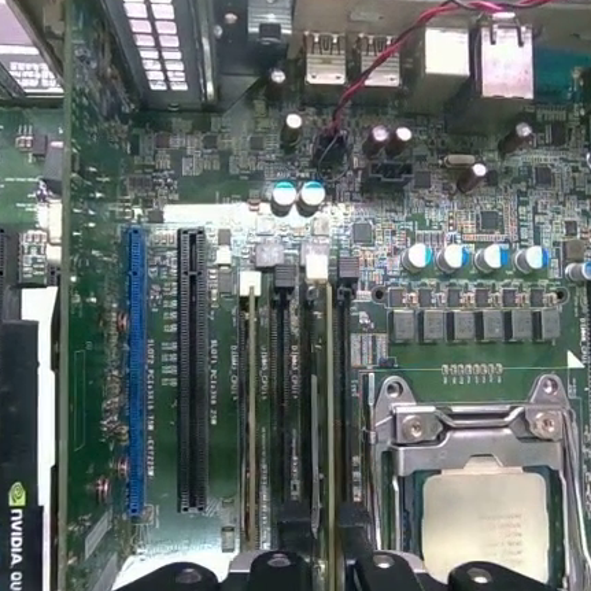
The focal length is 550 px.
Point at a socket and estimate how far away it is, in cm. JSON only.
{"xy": [480, 499], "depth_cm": 18.0}
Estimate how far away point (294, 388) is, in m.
0.182
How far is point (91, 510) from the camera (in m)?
0.124
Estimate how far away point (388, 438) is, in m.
0.182
